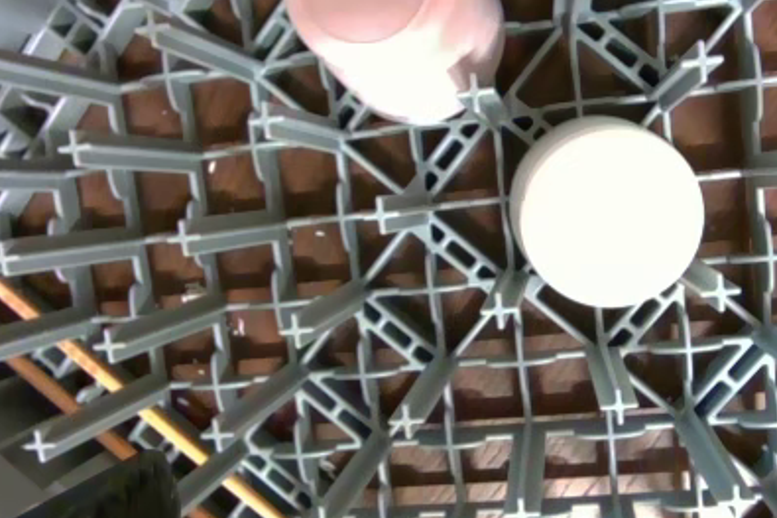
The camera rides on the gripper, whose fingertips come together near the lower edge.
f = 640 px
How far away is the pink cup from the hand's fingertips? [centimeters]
15.2
